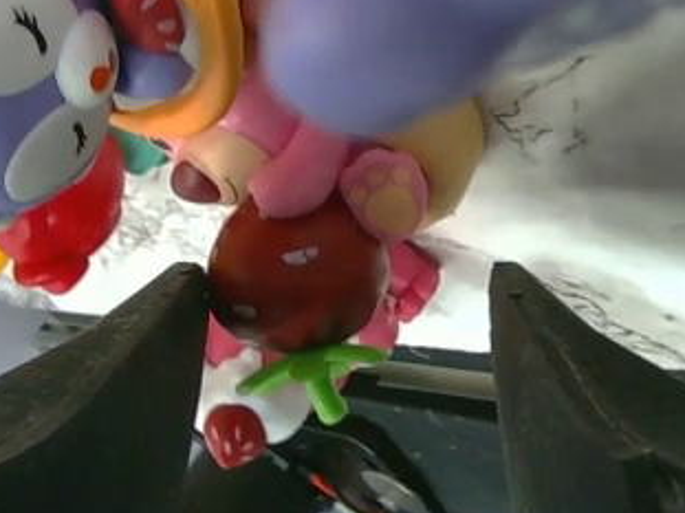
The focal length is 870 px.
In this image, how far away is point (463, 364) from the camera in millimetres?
254

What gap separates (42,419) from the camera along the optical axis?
0.285ft

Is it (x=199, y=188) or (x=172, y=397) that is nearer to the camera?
(x=172, y=397)

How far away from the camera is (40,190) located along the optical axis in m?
0.104

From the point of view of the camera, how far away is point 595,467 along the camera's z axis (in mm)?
75

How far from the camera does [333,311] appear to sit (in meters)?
0.139

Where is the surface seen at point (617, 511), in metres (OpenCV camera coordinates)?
(0.022, 0.020, 0.068)

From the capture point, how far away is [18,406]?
0.298 ft

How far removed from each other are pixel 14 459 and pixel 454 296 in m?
0.151

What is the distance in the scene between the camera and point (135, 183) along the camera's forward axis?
28.2cm

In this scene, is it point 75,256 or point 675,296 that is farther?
point 75,256

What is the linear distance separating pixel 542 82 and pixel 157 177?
0.514 ft

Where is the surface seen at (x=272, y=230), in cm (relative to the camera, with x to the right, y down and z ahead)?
(-1.1, -0.4, 13.7)

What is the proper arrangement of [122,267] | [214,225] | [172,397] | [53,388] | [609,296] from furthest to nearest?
1. [122,267]
2. [214,225]
3. [609,296]
4. [172,397]
5. [53,388]

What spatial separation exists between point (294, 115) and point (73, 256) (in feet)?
0.354

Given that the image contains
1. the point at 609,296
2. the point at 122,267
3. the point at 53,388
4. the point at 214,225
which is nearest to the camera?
the point at 53,388

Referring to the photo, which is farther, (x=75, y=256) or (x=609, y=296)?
(x=75, y=256)

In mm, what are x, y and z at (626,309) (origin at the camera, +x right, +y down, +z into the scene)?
(58, 11, 176)

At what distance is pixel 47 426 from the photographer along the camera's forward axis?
85 millimetres

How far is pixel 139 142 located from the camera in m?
0.229

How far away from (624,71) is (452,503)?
25.2cm

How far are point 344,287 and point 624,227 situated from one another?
54 millimetres
